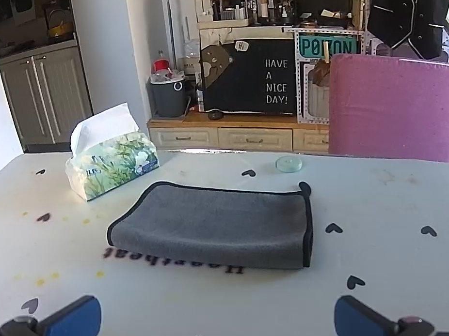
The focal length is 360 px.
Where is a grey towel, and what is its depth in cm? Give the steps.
Location: (243, 228)
Edges: (110, 225), (312, 225)
Size in pixels = 312 - 110 = 202 px
Physical size ≈ 30.3 cm
Distance from the camera = focal length · physical size / size in pixels = 360 · 30.3 / 202 = 54.0 cm
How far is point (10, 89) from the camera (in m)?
2.53
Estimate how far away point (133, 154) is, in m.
0.69
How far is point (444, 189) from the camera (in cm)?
59.6
